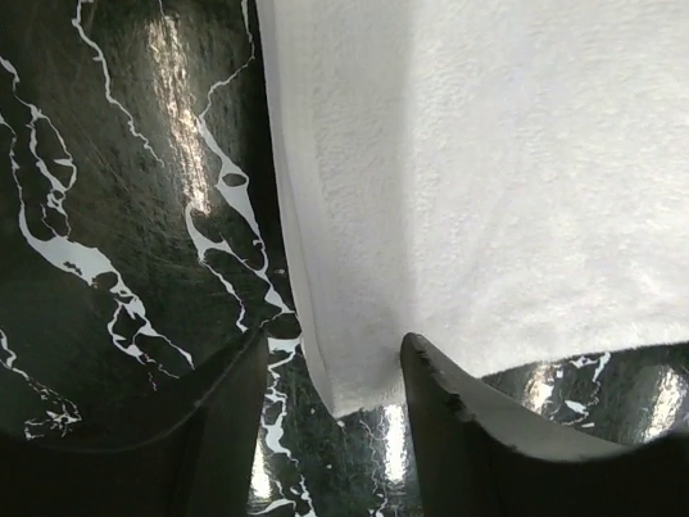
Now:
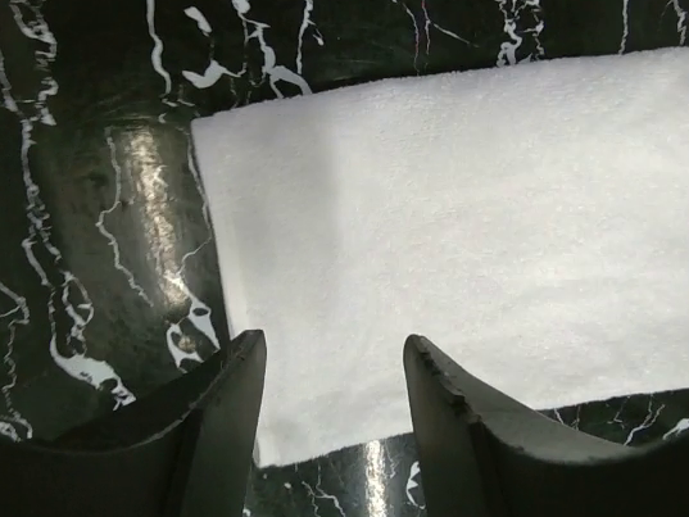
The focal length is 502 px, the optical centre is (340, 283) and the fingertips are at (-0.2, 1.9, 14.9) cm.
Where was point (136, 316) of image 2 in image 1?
[140, 181]
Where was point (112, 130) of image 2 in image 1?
out of view
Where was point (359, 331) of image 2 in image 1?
[484, 208]
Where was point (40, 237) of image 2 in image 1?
out of view
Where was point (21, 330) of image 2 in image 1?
out of view
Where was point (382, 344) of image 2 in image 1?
[515, 230]
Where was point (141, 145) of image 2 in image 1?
out of view
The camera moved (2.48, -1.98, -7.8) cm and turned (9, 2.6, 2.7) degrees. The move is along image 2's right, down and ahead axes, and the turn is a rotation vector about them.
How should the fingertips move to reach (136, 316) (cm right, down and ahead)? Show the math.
Match in image 1: (140, 181)
Lens distortion: small
Without the rotation = (140, 181) rotated by (-9, -2.6, -2.7) degrees = (114, 270)
Parallax in y = 270 - 316 = -46 px
Pixels from centre = 270 - 283 = -13 px
Depth = (focal length × move down - pixels from centre × move ahead) / parallax = (502 × (-1.98) - (-13) × (-7.8)) / (-46) = (-993.96 - 101.4) / (-46) = -1095.36 / (-46) = 23.8 cm
Right of the camera = (x - centre x) × depth / focal length = (136 - 340) × 23.8 / 502 = -9.7 cm
Down from the camera = (y - centre y) × depth / focal length = (316 - 283) × 23.8 / 502 = 1.6 cm
Offset = (right, down, depth) - fingertips = (-9.7, 1.6, 23.8) - (-0.2, 1.9, 14.9) = (-9.5, -0.3, 8.9) cm
Between the fingers? no
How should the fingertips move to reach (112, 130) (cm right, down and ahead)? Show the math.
Match in image 1: out of view, so can't triangulate
Depth ≈ 20.6 cm
Right of the camera = (x - centre x) × depth / focal length = (112 - 340) × 20.6 / 502 = -9.4 cm
Down from the camera = (y - centre y) × depth / focal length = (130 - 283) × 20.6 / 502 = -6.3 cm
Offset = (right, down, depth) - fingertips = (-9.4, -6.3, 20.6) - (-0.2, 1.9, 14.9) = (-9.2, -8.2, 5.7) cm
Between the fingers? no
